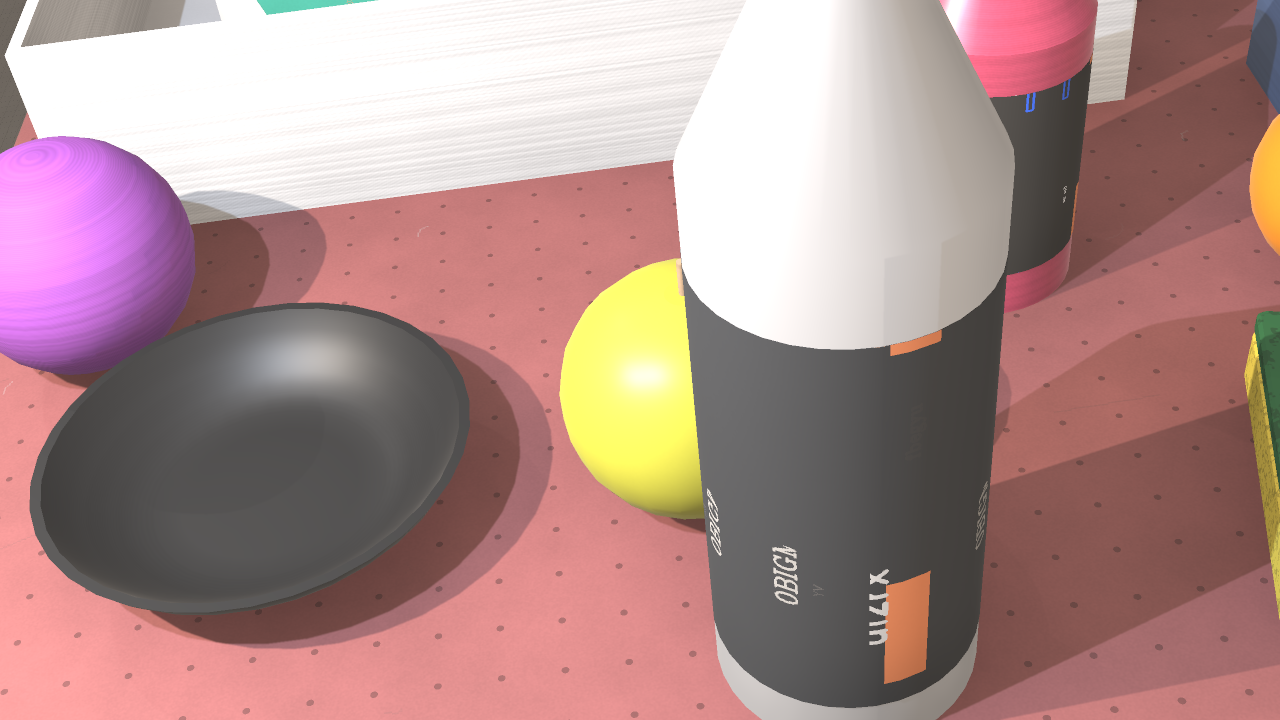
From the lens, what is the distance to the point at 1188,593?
39.9cm

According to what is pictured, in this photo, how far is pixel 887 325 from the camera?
11.38 inches

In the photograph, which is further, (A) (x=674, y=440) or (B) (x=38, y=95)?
(B) (x=38, y=95)

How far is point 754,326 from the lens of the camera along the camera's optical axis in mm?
297

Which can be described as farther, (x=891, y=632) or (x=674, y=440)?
(x=674, y=440)

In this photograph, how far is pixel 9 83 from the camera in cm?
257.7

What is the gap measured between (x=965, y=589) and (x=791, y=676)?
45 millimetres

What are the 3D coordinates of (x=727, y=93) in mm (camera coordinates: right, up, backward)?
(16, 48, -285)

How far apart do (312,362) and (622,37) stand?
15.4 centimetres

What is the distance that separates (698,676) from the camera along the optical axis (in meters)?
0.39

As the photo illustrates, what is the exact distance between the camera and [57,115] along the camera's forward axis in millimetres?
530

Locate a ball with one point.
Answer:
(87, 255)

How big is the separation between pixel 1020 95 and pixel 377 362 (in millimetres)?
203

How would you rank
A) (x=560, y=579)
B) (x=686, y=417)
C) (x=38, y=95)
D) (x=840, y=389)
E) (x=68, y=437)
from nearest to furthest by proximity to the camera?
(x=840, y=389) → (x=686, y=417) → (x=560, y=579) → (x=68, y=437) → (x=38, y=95)

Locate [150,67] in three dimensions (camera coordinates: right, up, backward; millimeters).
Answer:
(-162, 97, -522)

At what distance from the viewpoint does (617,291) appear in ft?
1.36

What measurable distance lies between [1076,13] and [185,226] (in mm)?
272

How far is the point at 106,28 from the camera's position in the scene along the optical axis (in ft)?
2.03
